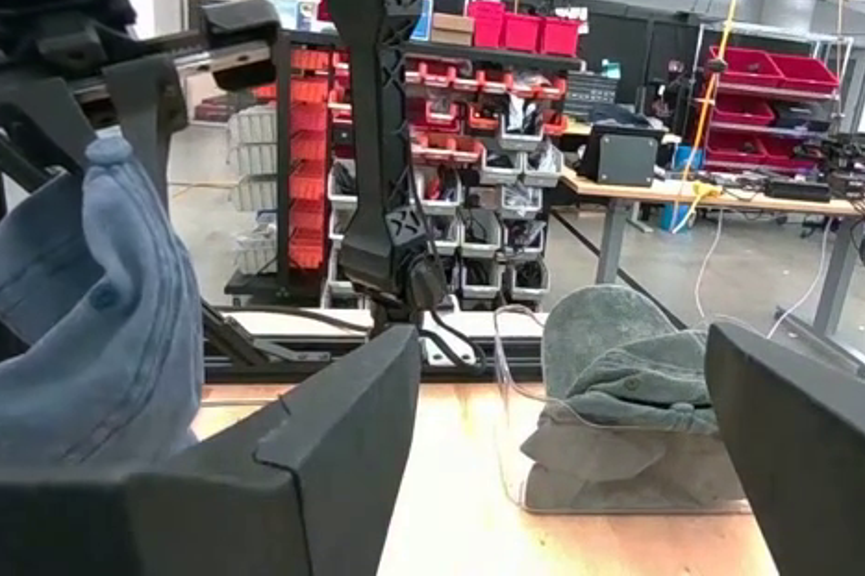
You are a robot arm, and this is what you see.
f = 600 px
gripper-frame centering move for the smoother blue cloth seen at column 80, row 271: Left by 20.4 cm, then down by 5.0 cm.
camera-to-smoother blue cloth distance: 27.0 cm.
